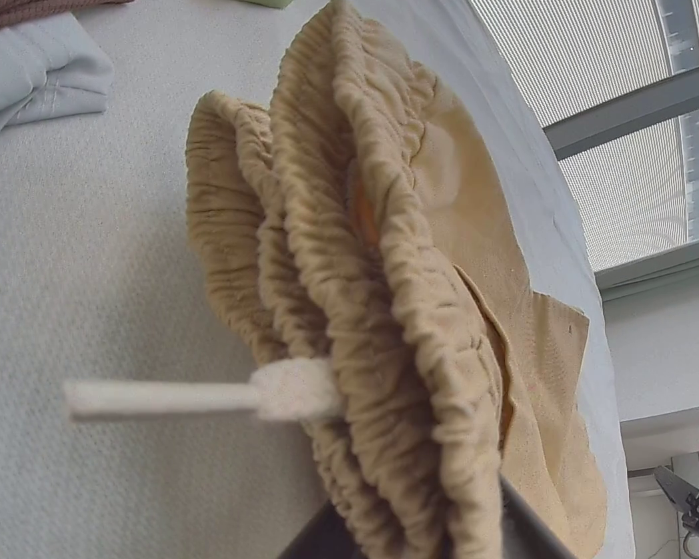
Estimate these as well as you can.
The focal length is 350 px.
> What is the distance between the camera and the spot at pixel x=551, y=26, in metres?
0.866 m
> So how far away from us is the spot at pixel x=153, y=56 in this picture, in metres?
0.103 m
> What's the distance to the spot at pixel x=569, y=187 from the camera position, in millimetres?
1301 mm
